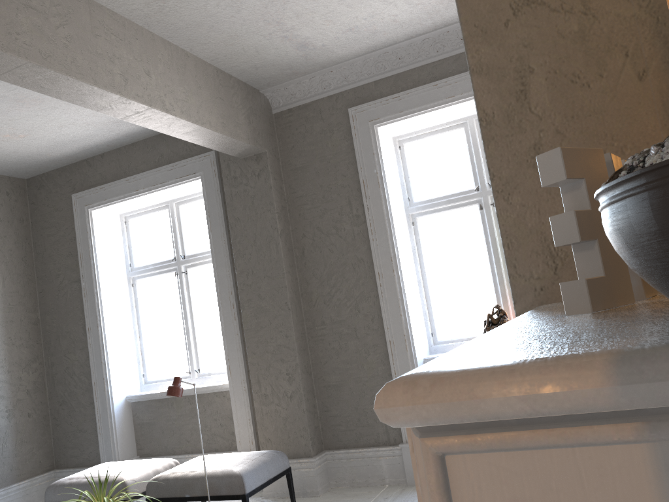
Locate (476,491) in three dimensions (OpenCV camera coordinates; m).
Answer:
(0.05, 0.10, 0.25)

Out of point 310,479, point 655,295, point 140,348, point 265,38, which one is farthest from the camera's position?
point 140,348

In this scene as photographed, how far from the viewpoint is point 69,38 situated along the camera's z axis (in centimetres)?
305

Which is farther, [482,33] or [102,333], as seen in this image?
[102,333]

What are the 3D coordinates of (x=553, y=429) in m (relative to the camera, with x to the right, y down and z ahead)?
(0.08, 0.07, 0.23)

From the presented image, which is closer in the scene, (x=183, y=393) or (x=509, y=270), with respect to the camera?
(x=509, y=270)

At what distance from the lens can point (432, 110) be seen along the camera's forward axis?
4.45 metres

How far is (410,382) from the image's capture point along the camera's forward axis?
0.79ft

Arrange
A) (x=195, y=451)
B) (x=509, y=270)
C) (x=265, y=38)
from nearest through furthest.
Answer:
(x=509, y=270) → (x=265, y=38) → (x=195, y=451)

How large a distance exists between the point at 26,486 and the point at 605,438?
653cm

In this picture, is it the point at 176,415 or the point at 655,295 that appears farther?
the point at 176,415

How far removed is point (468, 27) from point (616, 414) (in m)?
0.81

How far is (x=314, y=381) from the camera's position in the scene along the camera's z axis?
187 inches

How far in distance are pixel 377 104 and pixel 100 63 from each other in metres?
2.10

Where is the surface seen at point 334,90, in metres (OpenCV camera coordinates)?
(-0.20, -1.32, 4.77)

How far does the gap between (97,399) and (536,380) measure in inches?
241

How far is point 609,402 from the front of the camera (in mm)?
209

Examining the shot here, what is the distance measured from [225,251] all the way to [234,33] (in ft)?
6.34

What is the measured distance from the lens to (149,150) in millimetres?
5506

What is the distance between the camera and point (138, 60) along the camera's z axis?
351 centimetres

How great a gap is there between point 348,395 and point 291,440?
0.57 meters

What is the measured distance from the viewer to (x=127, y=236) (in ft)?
20.0

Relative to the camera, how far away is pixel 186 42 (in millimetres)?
3880
